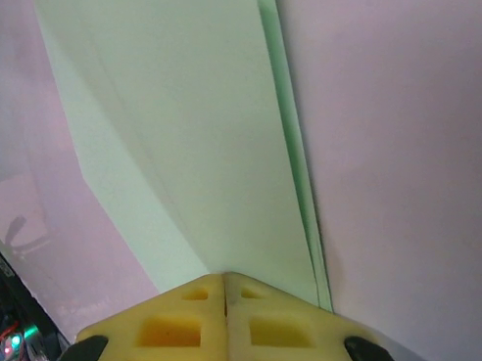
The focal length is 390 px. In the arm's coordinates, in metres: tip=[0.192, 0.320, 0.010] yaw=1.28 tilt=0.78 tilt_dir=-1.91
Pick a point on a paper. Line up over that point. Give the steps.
Paper: pixel (174, 117)
Where the gripper would land: (231, 290)
Gap right in the image ≈ -0.019 m
Gap up in the image ≈ 0.041 m
Image right, in the arm's axes = (cos(yaw), sin(yaw)) = (cos(1.28), sin(1.28)) = (0.287, 0.958)
Image up, in the arm's axes = (-sin(yaw), cos(yaw)) = (-0.958, 0.287)
Move = gap right × image right + gap up × image up = -0.019 × (0.287, 0.958) + 0.041 × (-0.958, 0.287) = (-0.045, -0.006) m
Target = tip + move = (0.192, 0.320) + (-0.045, -0.006) = (0.147, 0.314) m
Length of the move = √((-0.045)² + (-0.006)²) = 0.045 m
Lined up before the move (within 0.02 m)? 0.045 ≥ 0.02, so no
